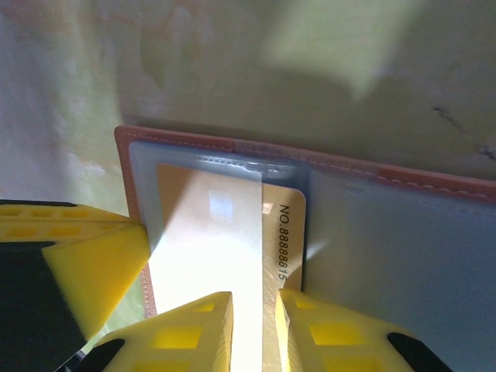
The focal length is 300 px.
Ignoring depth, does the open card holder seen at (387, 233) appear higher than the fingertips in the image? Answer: yes
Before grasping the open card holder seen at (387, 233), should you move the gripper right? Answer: yes
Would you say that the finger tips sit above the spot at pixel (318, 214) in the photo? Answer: no
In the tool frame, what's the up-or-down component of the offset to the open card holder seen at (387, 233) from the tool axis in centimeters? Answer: up by 3.0 cm
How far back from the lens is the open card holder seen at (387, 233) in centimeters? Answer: roughly 7.4 cm
